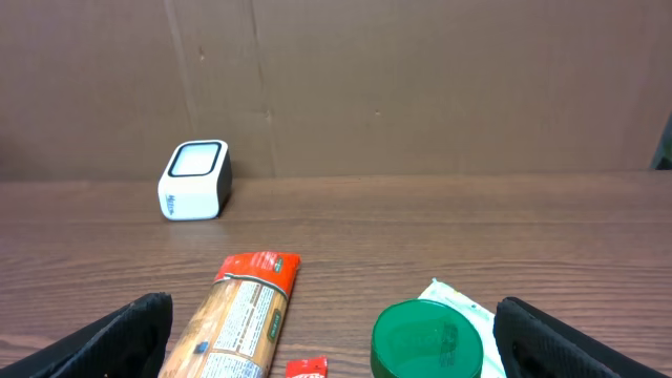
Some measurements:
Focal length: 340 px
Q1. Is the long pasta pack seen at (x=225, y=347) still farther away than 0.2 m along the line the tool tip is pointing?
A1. no

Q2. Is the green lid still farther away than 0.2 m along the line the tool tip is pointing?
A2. no

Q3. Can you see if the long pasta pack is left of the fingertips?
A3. yes

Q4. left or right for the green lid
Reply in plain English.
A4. Confirmed: right.

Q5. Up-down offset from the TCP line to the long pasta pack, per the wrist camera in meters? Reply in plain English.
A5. 0.150 m down.

